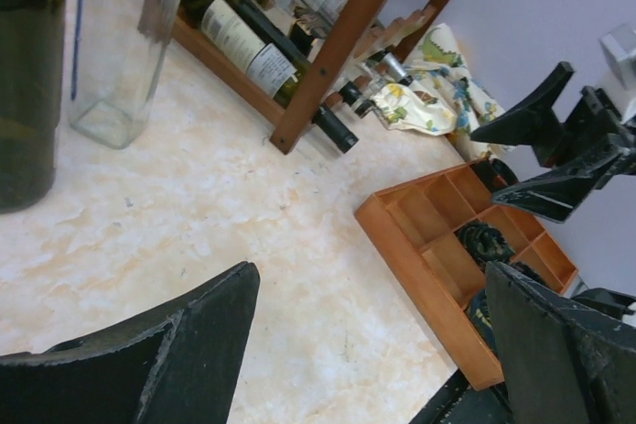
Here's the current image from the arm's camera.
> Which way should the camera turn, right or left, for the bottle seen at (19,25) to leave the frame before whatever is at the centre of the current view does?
Right
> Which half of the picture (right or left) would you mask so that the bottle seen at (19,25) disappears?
Left
